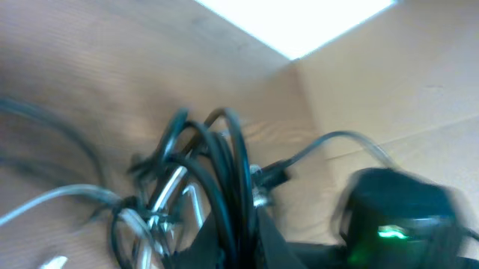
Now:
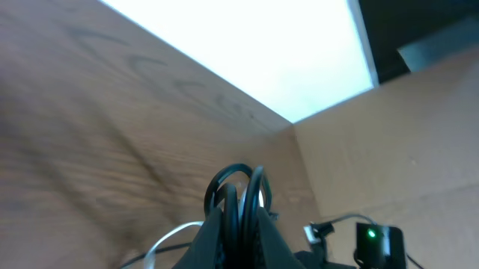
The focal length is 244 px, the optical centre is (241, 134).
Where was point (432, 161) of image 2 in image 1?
[457, 85]
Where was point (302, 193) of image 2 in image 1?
[305, 134]
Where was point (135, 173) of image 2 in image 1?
[68, 105]
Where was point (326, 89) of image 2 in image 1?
[329, 10]
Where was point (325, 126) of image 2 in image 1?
[330, 59]
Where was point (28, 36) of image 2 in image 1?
out of view
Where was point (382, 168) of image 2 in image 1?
[396, 99]
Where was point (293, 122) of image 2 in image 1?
[291, 60]
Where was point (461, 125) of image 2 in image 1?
out of view
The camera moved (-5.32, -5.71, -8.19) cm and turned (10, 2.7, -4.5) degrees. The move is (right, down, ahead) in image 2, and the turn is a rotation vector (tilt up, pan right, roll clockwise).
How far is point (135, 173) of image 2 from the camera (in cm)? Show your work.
Match in image 1: (68, 105)
Lens distortion: small
Corrected for the turn = (68, 105) rotated by (-10, -2.7, 4.5) degrees = (53, 133)
Parallax in x = 53 − 135 = -82 px
Pixels from centre = 53 − 241 = -188 px
Depth = (focal length × move right − pixels from centre × move ahead) ÷ parallax = (244 × (-5.32) − (-188) × (-8.19)) ÷ (-82) = (-1298.08 − 1539.72) ÷ (-82) = -2837.8 ÷ (-82) = 34.6 cm
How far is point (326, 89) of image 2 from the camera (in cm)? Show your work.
Match in image 1: (329, 10)
Lens distortion: small
Corrected for the turn = (329, 10) rotated by (-10, -2.7, 4.5) degrees = (318, 67)
Parallax in y = 67 − 89 = -22 px
Pixels from centre = 67 − 134 = -67 px
Depth = (focal length × move down − pixels from centre × move ahead) ÷ parallax = (244 × (-5.71) − (-67) × (-8.19)) ÷ (-22) = (-1393.24 − 548.73) ÷ (-22) = -1941.97 ÷ (-22) = 88.3 cm
